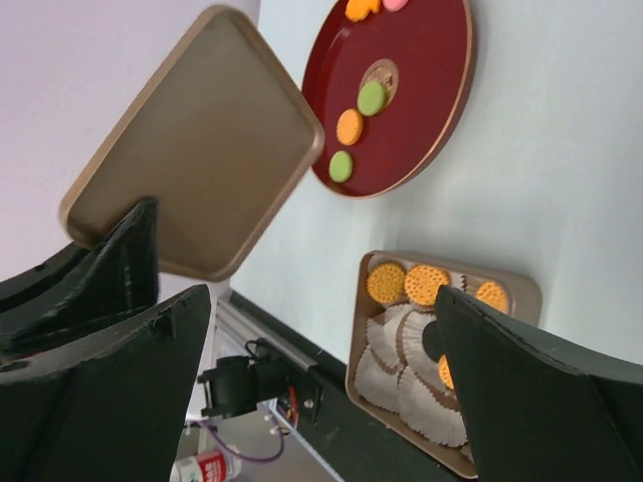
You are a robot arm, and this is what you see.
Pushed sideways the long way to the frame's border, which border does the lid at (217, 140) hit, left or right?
Right
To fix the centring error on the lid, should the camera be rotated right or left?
Left
